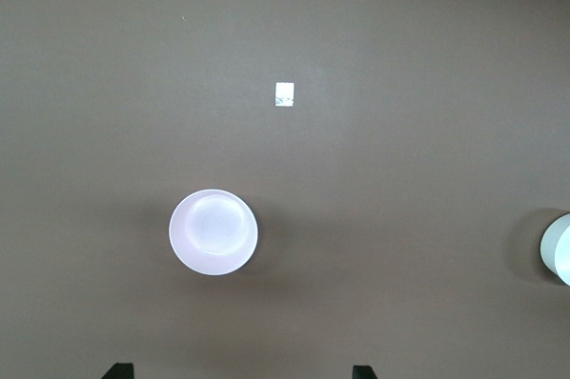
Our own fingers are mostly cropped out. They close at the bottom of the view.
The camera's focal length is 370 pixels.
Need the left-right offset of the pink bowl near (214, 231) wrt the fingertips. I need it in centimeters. 6.7 to the left
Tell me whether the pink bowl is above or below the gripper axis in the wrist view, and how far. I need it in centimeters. 3.0 up
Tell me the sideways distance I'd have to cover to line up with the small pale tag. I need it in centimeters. 3.2 to the right
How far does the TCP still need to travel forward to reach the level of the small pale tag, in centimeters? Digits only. 35.2
